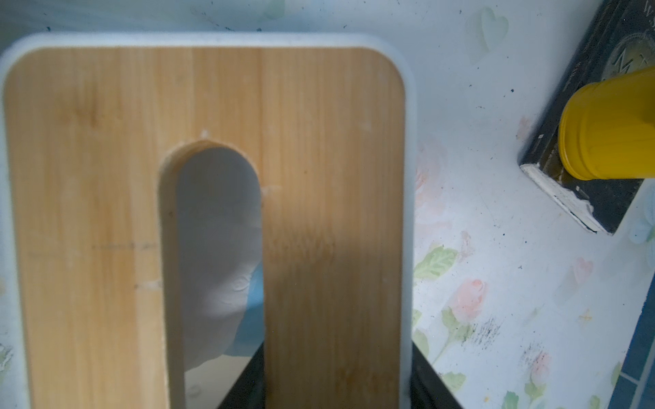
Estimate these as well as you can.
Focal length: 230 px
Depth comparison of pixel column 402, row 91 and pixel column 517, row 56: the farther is pixel column 517, row 56.
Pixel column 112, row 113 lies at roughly 6.5 cm from the camera.
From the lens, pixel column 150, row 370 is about 7.0 cm away.
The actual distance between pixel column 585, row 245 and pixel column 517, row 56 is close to 23.6 cm.
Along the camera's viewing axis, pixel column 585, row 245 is 29.1 cm out.
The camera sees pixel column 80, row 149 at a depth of 6.5 cm.
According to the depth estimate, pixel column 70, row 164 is 6.5 cm from the camera.
